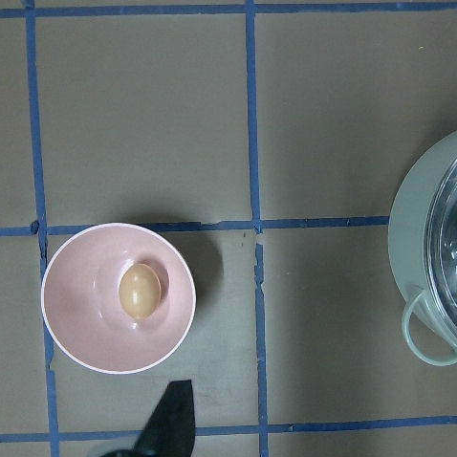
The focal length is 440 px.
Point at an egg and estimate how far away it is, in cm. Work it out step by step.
Location: (139, 291)
Edges: (123, 308), (157, 274)
Size in pixels = sqrt((157 - 123)^2 + (308 - 274)^2) = 48 px
Actual size: about 4.9 cm
Distance from the camera = focal length * actual size / size in pixels = 440 * 4.9 / 48 = 44.9 cm
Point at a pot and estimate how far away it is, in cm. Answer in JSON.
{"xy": [413, 220], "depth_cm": 40.9}
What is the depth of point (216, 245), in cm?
50.1
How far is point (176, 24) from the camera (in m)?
0.485
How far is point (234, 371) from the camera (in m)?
0.509
